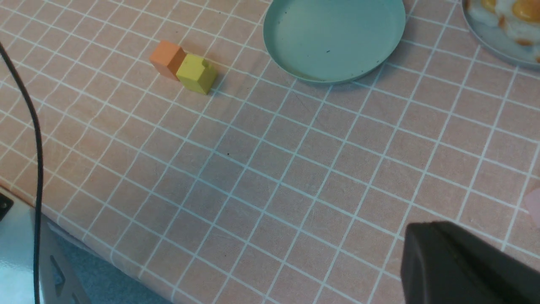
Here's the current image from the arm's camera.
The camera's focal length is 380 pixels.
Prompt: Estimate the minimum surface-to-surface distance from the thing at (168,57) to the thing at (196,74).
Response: ~0.5 in

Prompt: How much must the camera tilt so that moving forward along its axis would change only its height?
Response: ~26 degrees

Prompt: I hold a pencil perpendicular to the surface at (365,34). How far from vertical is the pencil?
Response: ~1 degree

